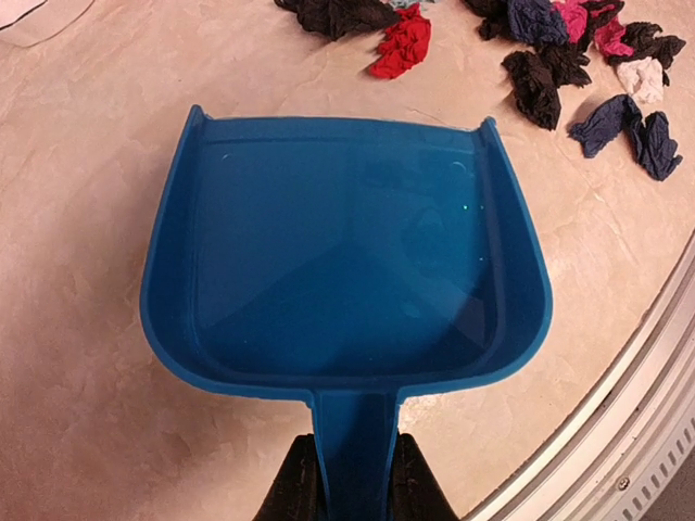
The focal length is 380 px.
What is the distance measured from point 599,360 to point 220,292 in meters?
0.217

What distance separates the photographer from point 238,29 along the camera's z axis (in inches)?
8.33

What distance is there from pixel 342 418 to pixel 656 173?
27.3 cm

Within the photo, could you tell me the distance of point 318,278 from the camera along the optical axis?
0.121 metres

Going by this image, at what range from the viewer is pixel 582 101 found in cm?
21.7

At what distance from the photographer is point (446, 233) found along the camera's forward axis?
129 millimetres

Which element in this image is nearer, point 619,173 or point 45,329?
point 45,329

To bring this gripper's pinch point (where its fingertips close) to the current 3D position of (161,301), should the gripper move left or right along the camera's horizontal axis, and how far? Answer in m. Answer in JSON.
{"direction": "left", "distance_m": 0.053}

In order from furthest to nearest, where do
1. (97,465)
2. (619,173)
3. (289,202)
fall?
(619,173) > (97,465) > (289,202)

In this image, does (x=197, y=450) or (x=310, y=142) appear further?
(x=197, y=450)

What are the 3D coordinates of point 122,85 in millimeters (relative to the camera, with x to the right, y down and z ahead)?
(-150, -116, 205)

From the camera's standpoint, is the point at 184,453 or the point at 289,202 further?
the point at 184,453

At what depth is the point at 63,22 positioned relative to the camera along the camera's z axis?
0.667 feet

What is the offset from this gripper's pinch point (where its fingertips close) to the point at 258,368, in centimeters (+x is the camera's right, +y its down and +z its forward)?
(-2.8, -1.9, 1.4)

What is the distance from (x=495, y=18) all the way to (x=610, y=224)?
156 mm

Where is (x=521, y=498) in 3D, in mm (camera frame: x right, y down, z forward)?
(104, 143, 185)

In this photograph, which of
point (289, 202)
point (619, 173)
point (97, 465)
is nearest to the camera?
point (289, 202)

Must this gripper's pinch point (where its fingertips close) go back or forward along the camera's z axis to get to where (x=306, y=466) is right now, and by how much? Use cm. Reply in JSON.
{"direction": "back", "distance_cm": 2.1}

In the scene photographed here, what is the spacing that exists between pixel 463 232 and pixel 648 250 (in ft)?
0.599

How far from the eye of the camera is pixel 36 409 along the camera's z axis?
17.9 centimetres

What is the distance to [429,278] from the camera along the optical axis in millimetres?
123

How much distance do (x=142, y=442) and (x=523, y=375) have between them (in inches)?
8.67

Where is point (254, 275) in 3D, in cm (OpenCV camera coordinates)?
(-3.0, 0.4, 12.0)

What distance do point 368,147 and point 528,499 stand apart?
0.717ft

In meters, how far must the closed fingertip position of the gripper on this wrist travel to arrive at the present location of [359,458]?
0.019

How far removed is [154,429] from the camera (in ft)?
0.599

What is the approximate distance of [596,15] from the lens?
0.204 m
